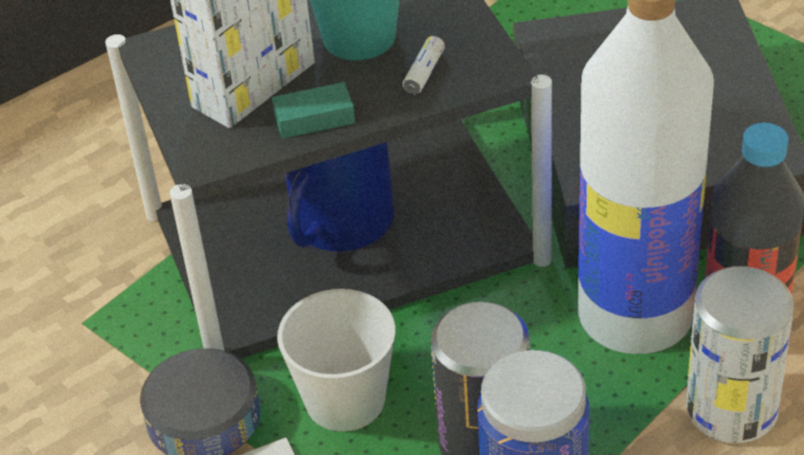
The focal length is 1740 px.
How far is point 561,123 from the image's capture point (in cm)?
139.2

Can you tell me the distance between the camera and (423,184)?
1.44 metres

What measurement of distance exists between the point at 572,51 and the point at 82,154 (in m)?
0.43

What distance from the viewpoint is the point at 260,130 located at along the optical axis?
123.4 centimetres

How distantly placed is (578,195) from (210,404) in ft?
1.05

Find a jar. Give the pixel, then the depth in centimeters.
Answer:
(533, 407), 109.7 centimeters

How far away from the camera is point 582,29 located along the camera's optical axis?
1.47 meters

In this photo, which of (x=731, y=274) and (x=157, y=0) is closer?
(x=731, y=274)

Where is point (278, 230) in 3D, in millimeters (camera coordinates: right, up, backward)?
(-100, -3, -1408)

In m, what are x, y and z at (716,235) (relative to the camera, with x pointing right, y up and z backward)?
(0.223, -0.006, -1.240)

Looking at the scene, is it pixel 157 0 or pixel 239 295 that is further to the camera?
pixel 157 0

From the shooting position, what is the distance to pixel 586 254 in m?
1.27

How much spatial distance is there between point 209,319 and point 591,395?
28.6cm

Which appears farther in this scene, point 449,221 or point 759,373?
point 449,221

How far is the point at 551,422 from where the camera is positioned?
1088 millimetres

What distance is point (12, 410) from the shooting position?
1.31 metres

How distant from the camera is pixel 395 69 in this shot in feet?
4.17

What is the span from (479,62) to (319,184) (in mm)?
161
